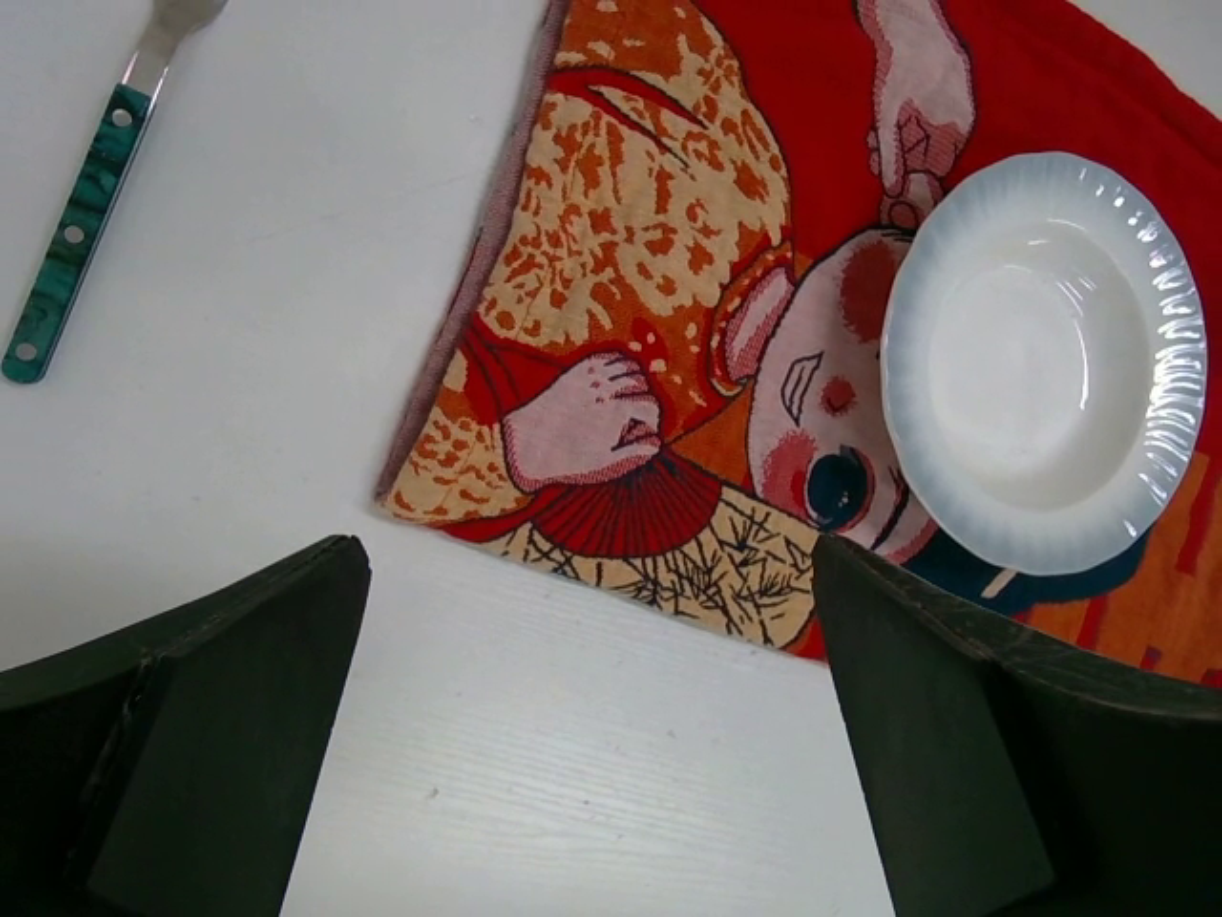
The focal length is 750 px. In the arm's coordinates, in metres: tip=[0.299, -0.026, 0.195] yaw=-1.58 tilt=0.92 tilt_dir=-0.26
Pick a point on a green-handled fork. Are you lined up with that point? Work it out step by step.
Green-handled fork: at (86, 201)
Where the gripper would land if lowered vertically: (476, 505)
Gap right in the picture ≈ -0.140 m
Gap up in the picture ≈ 0.114 m
Picture right, in the arm's axes = (cos(yaw), sin(yaw)) = (cos(-1.58), sin(-1.58)) = (-0.009, -1.000)
Picture up, in the arm's axes = (-sin(yaw), cos(yaw)) = (1.000, -0.009)
Move = gap right × picture right + gap up × picture up = -0.140 × (-0.009, -1.000) + 0.114 × (1.000, -0.009) = (0.115, 0.139) m
Target = tip + move = (0.299, -0.026) + (0.115, 0.139) = (0.414, 0.113) m
Length of the move = √(0.115² + 0.139²) = 0.180 m
Lined up (within 0.02 m)? 0.180 ≥ 0.02, so no
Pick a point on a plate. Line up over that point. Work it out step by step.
Plate: at (1041, 363)
Where the gripper would land if lowered vertically: (476, 505)
Gap right in the picture ≈ 0.302 m
Gap up in the picture ≈ 0.070 m
Picture right, in the arm's axes = (cos(yaw), sin(yaw)) = (cos(-1.58), sin(-1.58)) = (-0.009, -1.000)
Picture up, in the arm's axes = (-sin(yaw), cos(yaw)) = (1.000, -0.009)
Move = gap right × picture right + gap up × picture up = 0.302 × (-0.009, -1.000) + 0.070 × (1.000, -0.009) = (0.067, -0.303) m
Target = tip + move = (0.299, -0.026) + (0.067, -0.303) = (0.366, -0.329) m
Length of the move = √(0.067² + (-0.303)²) = 0.310 m
Lined up before the move (within 0.02 m)? 0.310 ≥ 0.02, so no
